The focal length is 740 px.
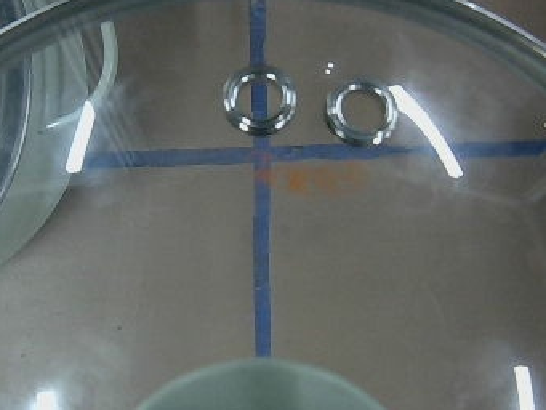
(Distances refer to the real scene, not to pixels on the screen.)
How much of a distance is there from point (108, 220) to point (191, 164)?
0.06 metres

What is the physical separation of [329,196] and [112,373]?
7.09 inches

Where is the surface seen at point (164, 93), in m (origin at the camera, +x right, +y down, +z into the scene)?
(-0.067, -0.068, 0.460)

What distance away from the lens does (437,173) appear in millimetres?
468

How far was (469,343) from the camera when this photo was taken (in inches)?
18.87

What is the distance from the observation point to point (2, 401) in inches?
18.54

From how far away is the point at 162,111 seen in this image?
461 mm

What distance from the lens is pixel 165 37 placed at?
0.46 meters

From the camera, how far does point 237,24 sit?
459mm

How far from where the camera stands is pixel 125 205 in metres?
0.46

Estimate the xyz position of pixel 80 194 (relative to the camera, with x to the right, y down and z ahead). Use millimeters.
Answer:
(-121, -7, 462)

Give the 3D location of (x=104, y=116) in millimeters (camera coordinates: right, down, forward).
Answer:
(-104, -55, 460)

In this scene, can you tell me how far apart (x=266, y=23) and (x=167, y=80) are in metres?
0.07

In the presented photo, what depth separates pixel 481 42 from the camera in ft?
0.64

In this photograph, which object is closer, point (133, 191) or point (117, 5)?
point (117, 5)

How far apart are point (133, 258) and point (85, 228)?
1.42 inches

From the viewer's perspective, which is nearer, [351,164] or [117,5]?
[117,5]

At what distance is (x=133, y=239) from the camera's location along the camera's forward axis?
0.47 metres

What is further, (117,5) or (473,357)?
(473,357)

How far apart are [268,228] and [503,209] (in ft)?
0.47

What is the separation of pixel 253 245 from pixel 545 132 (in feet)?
0.61
